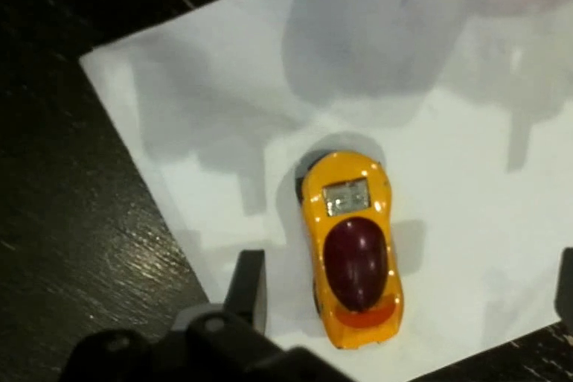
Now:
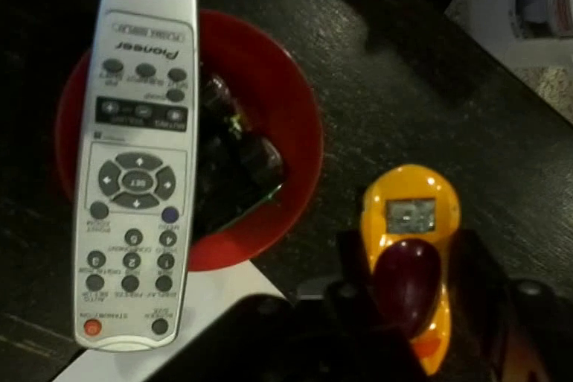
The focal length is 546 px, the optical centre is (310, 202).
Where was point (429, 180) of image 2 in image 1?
moved
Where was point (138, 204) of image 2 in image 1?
out of view
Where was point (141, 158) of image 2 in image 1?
out of view
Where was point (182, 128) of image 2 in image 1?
out of view
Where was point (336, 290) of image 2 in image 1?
on the gripper
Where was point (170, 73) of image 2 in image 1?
out of view
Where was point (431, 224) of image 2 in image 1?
moved
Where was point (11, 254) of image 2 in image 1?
out of view
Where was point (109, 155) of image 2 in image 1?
out of view
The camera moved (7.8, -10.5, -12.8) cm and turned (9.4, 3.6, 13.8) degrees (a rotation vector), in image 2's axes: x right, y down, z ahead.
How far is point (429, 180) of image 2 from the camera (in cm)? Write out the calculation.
Match in image 1: it moved, so can't triangulate
Estimated depth ≈ 17.3 cm
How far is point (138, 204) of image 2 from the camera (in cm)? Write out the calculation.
Match in image 1: out of view, so can't triangulate
Estimated depth ≈ 22.4 cm
